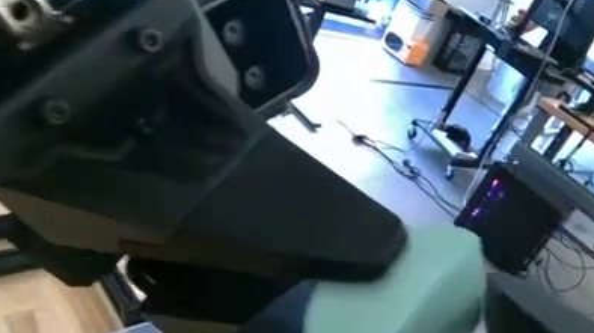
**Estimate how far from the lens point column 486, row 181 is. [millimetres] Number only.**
2809

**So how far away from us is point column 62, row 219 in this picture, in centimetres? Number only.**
9.9

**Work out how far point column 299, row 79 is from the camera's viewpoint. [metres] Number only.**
0.193

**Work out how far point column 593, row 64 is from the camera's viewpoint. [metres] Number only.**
3.420

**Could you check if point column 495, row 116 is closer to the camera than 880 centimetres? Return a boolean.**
True

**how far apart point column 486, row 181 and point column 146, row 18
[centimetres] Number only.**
294.2

